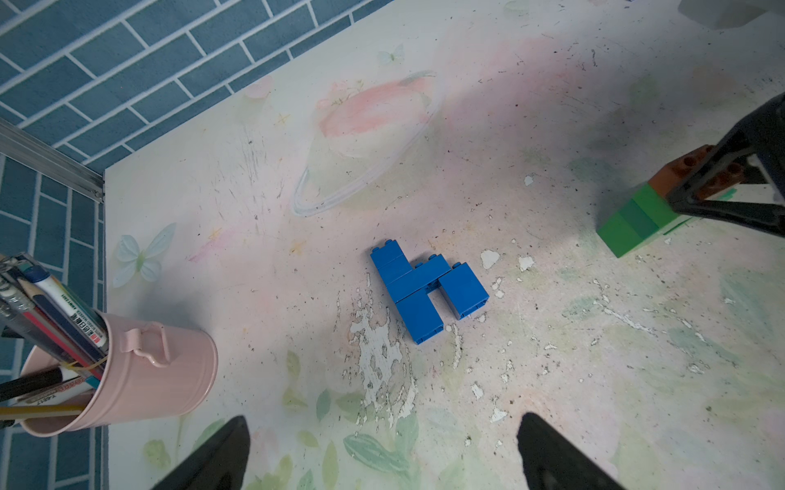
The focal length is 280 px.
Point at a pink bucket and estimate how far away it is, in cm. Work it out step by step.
Pixel: (162, 363)
Edge pixels: (107, 314), (124, 421)
Span in pixels = sqrt((124 - 107)^2 + (421 - 314)^2) = 108 px
True span ≈ 9.3 cm
Distance = focal length * true span / span in pixels = 280 * 9.3 / 108 = 24.1 cm
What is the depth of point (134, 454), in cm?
31.0
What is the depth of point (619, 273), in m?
0.262
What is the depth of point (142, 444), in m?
0.312
